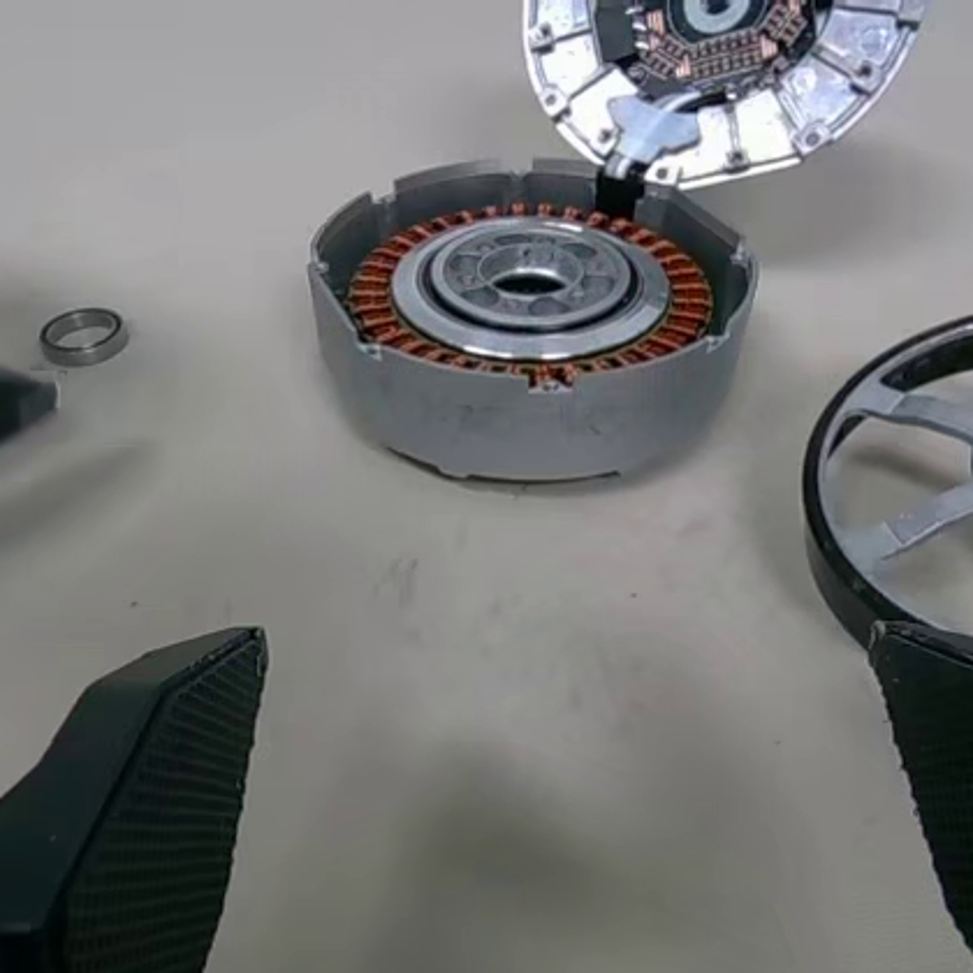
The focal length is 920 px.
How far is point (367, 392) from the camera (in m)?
0.190
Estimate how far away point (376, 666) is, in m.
0.159
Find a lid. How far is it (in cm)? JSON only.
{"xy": [689, 93], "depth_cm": 21.7}
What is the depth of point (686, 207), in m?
0.211
